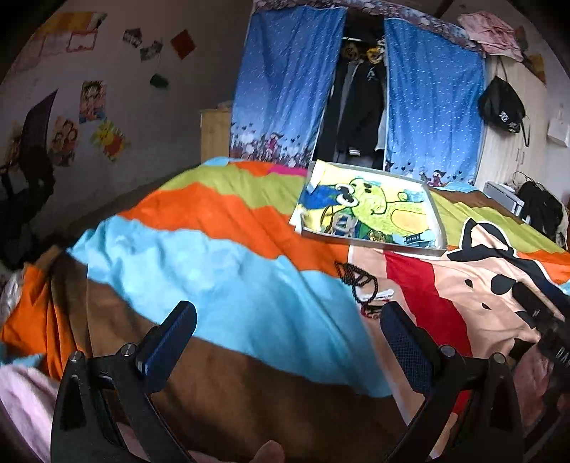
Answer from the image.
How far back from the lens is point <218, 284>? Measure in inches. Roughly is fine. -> 11in
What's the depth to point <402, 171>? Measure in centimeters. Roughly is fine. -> 114cm
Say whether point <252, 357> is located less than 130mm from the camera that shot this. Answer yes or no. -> No
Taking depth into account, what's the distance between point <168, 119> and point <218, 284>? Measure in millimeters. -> 2351mm
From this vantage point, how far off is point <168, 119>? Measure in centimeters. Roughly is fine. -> 183cm
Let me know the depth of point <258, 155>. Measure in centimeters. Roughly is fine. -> 137cm
